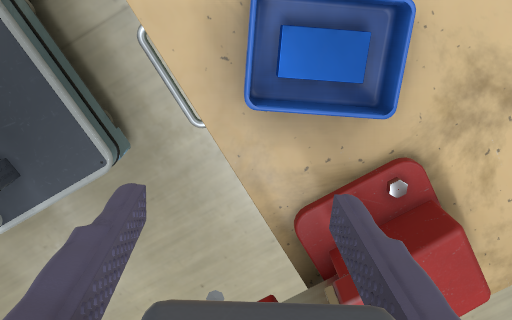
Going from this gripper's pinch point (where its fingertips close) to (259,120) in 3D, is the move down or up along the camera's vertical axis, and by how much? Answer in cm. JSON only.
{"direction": "up", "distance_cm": 5.4}

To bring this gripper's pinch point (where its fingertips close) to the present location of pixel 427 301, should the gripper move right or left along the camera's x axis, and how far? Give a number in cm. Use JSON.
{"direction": "right", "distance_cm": 5.1}

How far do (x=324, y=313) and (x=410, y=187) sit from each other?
333mm

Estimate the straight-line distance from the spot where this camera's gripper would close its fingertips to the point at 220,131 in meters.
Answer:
0.182

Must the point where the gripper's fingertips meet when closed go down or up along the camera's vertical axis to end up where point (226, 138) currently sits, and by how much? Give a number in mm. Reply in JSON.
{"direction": "up", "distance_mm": 39}

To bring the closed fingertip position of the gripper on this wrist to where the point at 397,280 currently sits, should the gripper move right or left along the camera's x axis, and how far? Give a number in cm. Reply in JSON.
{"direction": "right", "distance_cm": 4.6}

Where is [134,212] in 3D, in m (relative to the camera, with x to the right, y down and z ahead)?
(-0.044, 0.019, 0.141)

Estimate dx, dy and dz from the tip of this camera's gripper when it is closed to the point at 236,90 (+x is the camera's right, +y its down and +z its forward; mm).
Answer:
(-10, -79, 164)

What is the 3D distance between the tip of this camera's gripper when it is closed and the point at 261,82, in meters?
0.180

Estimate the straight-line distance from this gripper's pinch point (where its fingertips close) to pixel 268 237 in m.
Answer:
1.168

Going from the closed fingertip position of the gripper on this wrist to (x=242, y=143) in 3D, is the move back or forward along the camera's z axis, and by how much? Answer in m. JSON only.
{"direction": "forward", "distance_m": 0.179}

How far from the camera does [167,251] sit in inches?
51.45

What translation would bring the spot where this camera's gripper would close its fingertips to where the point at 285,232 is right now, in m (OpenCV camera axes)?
(0.035, 0.050, 0.210)

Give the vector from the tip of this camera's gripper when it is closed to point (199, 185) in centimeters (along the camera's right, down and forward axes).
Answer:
(-17.1, 6.0, 106.9)

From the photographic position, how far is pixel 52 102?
0.914 m

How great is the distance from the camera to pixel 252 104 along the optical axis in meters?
0.300

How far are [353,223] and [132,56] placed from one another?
1.079m

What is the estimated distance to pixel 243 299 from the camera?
1.384m

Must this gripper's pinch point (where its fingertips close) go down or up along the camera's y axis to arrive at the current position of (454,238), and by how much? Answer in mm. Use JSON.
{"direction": "down", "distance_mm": 41}

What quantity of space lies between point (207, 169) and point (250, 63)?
94.8 centimetres
